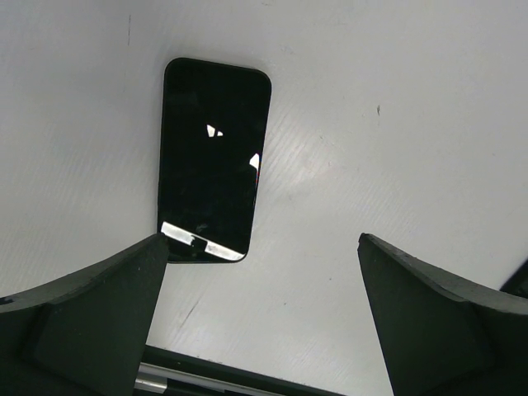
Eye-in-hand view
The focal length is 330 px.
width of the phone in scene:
7.0 cm
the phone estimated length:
14.5 cm
